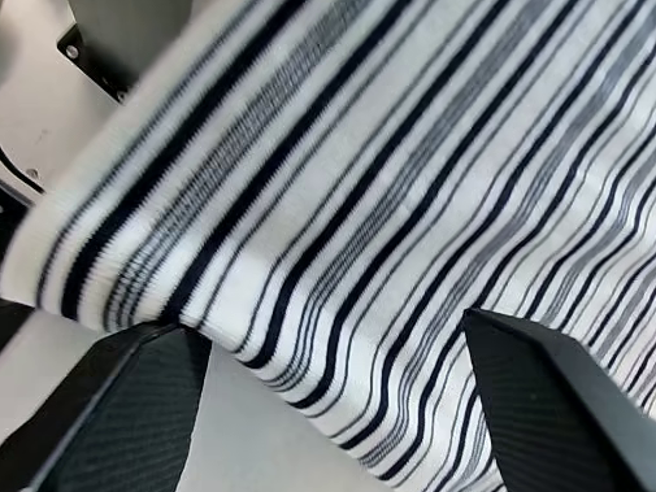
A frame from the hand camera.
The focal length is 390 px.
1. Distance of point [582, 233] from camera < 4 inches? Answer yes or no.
No.
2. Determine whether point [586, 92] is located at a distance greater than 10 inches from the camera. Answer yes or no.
No.
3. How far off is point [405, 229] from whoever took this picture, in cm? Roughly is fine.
From the lens, point [405, 229] is about 12 centimeters away.
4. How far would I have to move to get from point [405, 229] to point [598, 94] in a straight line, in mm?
A string stretched from point [405, 229] to point [598, 94] would measure 80 millimeters.
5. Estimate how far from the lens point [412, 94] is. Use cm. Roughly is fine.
Measured from the camera, point [412, 94] is 11 centimeters away.
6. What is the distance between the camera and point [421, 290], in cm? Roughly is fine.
Point [421, 290] sits 12 centimeters from the camera.
